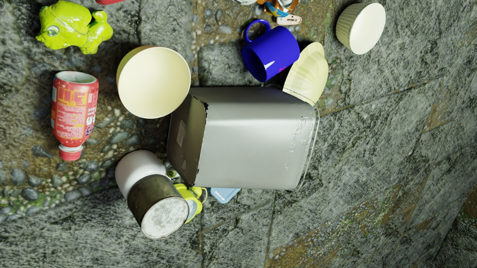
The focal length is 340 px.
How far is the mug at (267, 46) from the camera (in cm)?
66.9
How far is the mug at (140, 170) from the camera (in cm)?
66.2
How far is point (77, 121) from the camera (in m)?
0.50
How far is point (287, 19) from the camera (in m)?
0.68
